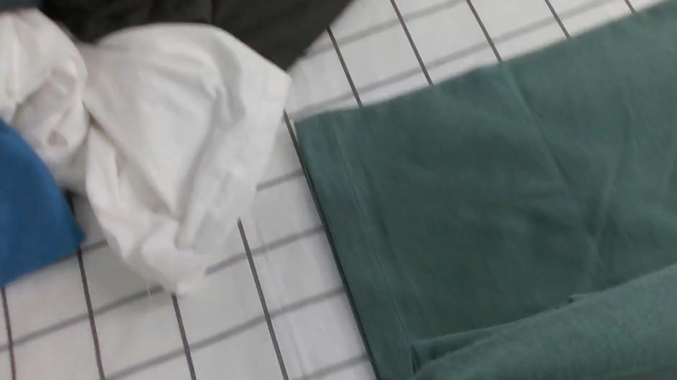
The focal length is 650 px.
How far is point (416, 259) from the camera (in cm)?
36.4
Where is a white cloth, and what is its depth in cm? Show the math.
Position in the image: (184, 94)
Edges: (82, 158), (269, 157)
Size in pixels = √((269 - 82)² + (158 - 157)²) = 187 px
Actual size ≈ 10.4 cm
Depth = focal length · actual size / size in pixels = 650 · 10.4 / 187 = 36.1 cm
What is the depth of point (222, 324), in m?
0.359
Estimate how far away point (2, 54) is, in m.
0.331
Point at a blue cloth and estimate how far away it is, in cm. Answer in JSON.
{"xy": [11, 230], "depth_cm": 36.8}
